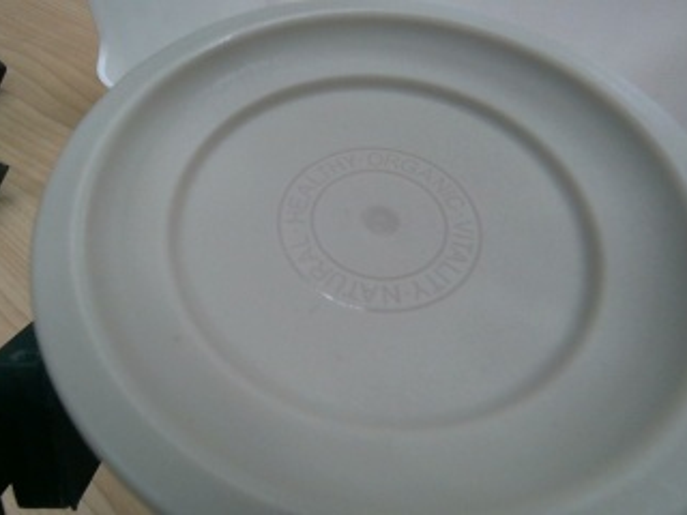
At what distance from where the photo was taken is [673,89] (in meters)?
0.20

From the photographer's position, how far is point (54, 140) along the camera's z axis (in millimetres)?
249

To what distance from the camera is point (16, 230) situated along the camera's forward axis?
212 mm

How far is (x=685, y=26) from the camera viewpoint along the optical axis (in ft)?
0.64

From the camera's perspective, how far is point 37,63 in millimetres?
290

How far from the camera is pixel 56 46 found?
0.30 metres

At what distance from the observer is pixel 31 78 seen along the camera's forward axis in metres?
0.28

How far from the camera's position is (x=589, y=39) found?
0.692 ft

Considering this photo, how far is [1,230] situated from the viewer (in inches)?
8.32
